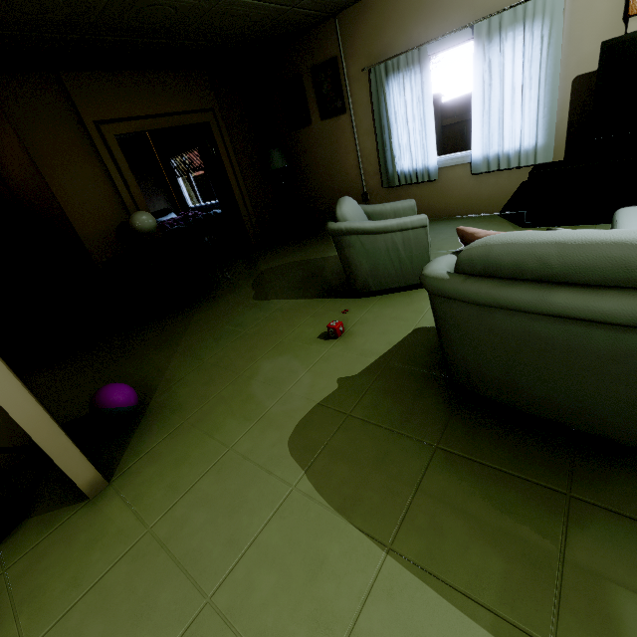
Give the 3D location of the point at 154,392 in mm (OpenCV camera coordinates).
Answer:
(-1300, 589, 2529)

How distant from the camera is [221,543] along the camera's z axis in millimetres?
1365

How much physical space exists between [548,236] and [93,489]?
2475 millimetres

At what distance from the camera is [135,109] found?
4.20m

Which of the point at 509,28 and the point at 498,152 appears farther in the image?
the point at 498,152

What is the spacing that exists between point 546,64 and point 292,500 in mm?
4678

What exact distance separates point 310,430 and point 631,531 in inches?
51.9

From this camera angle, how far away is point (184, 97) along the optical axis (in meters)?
4.66

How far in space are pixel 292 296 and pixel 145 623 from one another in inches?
109

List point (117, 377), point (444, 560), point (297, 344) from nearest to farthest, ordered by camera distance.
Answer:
1. point (444, 560)
2. point (297, 344)
3. point (117, 377)

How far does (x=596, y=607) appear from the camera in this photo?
94cm

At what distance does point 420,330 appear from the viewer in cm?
237

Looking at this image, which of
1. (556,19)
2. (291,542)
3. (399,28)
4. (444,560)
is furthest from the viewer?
(399,28)

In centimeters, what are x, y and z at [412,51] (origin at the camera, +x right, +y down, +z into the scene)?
(116, -330, 393)

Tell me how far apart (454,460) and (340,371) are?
0.92m

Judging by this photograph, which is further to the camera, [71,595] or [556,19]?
[556,19]

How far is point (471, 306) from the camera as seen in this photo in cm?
133

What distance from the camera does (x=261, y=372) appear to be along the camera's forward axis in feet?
7.89

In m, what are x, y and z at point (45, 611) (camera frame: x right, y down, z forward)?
(-1.12, 1.20, 1.30)

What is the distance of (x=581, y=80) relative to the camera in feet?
10.7

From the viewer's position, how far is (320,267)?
13.7 feet

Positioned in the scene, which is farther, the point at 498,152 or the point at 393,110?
the point at 393,110

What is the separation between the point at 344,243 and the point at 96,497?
2.43 metres
